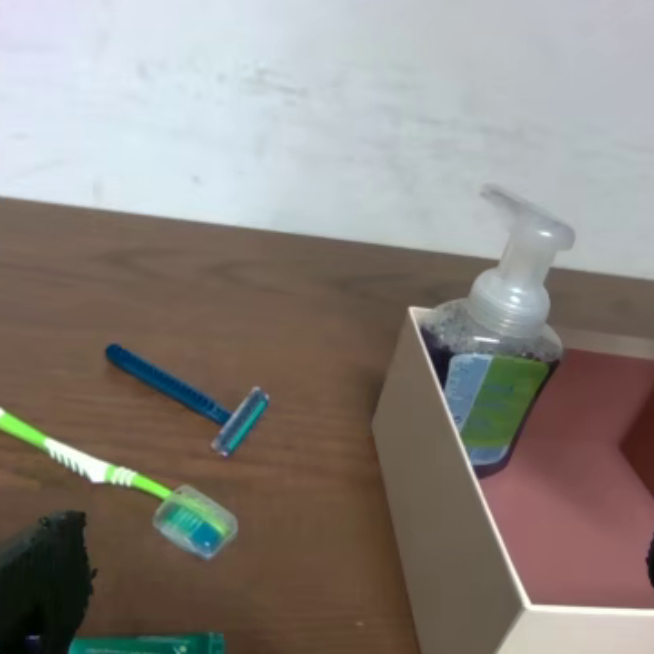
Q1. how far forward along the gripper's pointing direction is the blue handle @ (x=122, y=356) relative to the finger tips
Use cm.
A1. about 26.3 centimetres

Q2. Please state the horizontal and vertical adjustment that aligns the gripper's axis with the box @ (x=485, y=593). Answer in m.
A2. right by 0.047 metres / down by 0.111 metres

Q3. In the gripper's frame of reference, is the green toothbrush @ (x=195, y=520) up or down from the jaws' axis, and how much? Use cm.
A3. down by 13.9 centimetres

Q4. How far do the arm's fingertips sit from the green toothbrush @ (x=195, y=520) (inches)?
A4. about 8.5 inches

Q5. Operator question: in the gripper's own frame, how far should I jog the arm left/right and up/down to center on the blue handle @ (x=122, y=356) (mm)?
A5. left by 153 millimetres / down by 112 millimetres

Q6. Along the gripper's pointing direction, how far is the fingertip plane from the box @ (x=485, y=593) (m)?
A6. about 0.081 metres

